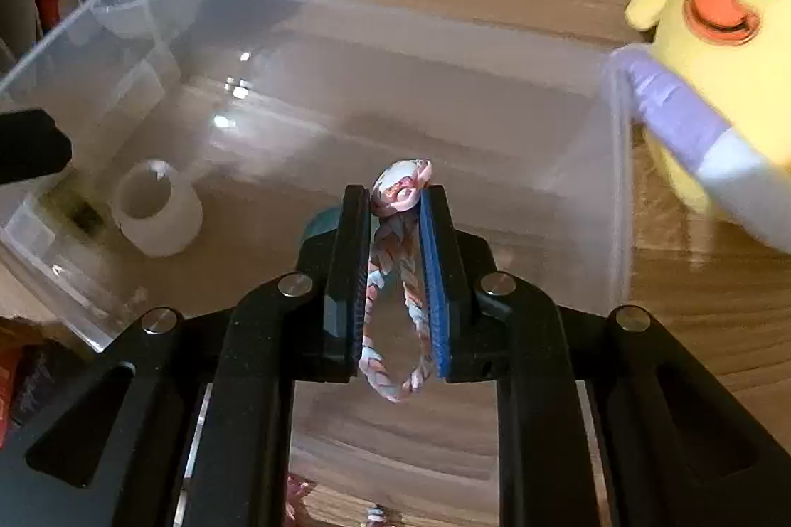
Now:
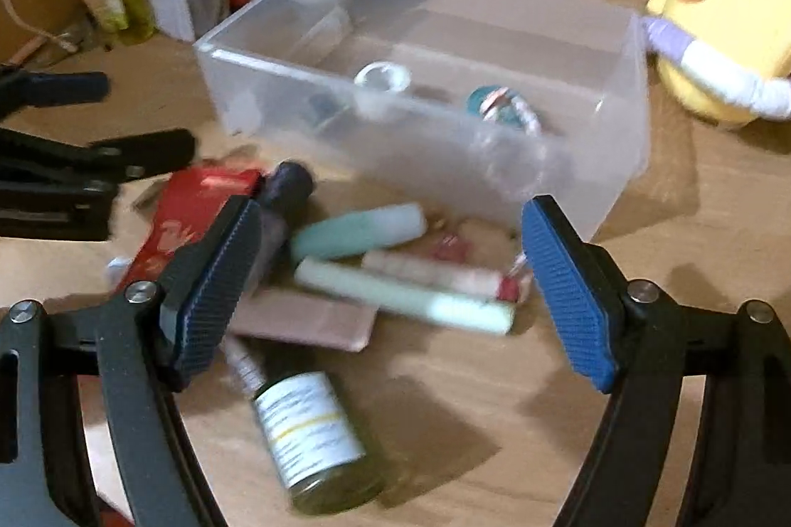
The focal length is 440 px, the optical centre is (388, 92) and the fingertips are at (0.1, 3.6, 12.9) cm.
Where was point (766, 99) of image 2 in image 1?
out of view
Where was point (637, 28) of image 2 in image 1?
[618, 82]
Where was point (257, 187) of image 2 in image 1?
[19, 379]
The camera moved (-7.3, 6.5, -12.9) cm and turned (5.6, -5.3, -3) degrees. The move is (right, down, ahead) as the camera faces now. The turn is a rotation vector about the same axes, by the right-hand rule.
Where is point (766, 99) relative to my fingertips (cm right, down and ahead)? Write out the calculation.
Match in image 1: out of view, so can't triangulate
Estimated depth ≈ 20.0 cm
Right of the camera ≈ 23.8 cm
Down from the camera ≈ 0.5 cm
From the fingertips = (right, down, depth) − fingertips = (23.8, 0.5, 20.0) − (0.1, 3.6, 12.9) = (23.7, -3.1, 7.1) cm
Is that point where the fingertips would close? no
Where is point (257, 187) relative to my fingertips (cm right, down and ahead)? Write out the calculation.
Match in image 1: (19, 379)
Lens distortion: too large to triangulate
Estimated depth ≈ 23.2 cm
Right of the camera ≈ -7.2 cm
Down from the camera ≈ 5.3 cm
From the fingertips = (right, down, depth) − fingertips = (-7.2, 5.3, 23.2) − (0.1, 3.6, 12.9) = (-7.3, 1.7, 10.3) cm
Is that point where the fingertips would close? no
